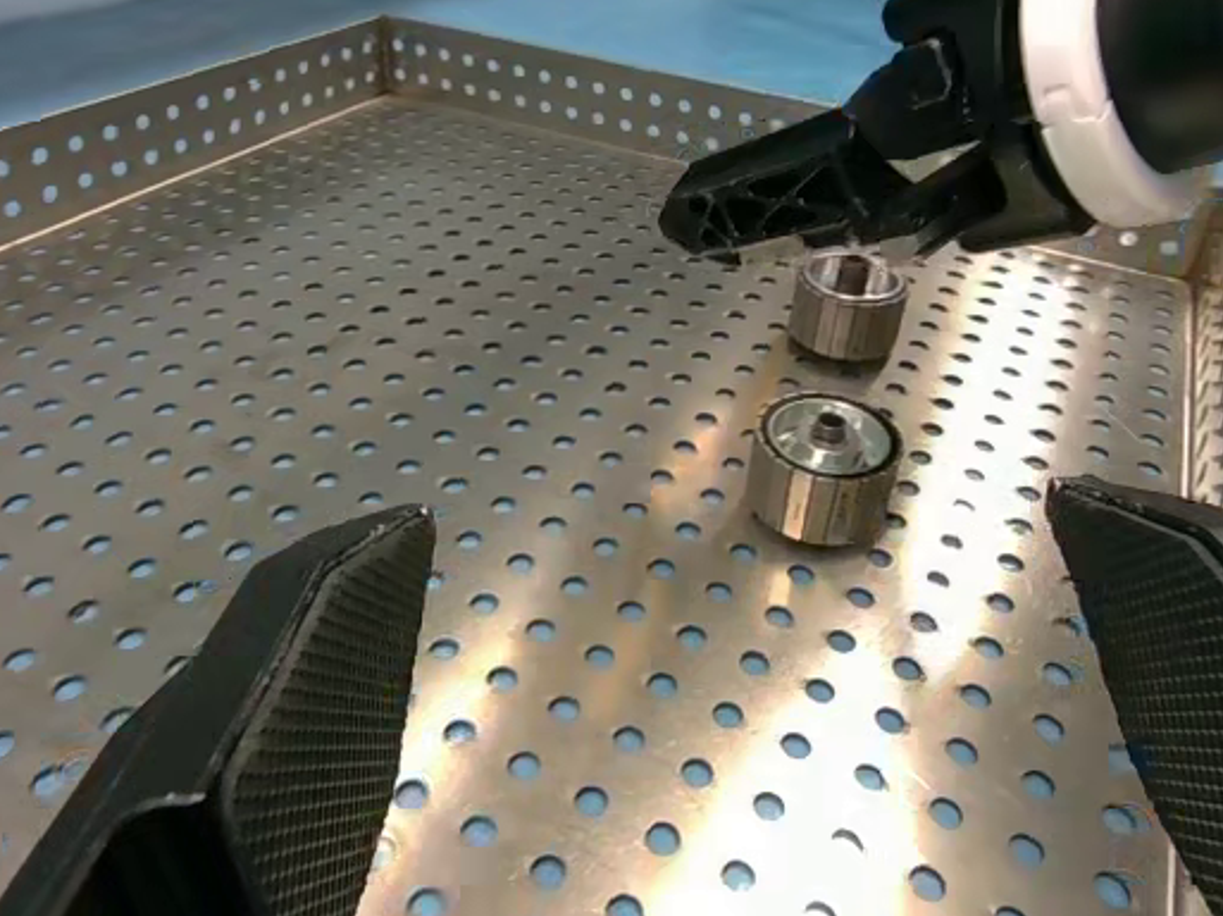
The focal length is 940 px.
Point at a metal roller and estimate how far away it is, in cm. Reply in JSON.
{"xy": [823, 449], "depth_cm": 25.7}
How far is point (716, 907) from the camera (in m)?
0.183
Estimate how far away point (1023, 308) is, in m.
0.376
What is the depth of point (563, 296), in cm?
36.9
